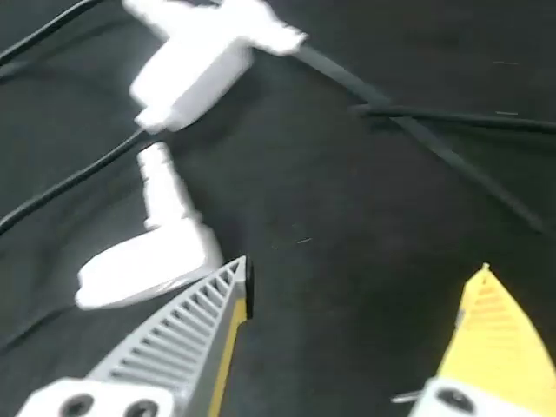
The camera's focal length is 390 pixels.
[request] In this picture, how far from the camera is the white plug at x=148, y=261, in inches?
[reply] 6.3 inches or so.
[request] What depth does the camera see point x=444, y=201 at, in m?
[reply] Estimated at 0.180 metres.
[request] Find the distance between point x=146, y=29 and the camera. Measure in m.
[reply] Roughly 0.213 metres from the viewpoint.
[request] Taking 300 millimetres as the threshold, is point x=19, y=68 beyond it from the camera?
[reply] No
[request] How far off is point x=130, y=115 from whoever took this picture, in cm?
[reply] Maybe 20.4 centimetres.
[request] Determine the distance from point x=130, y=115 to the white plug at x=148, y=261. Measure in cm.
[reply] Somewhere around 8.6 centimetres.
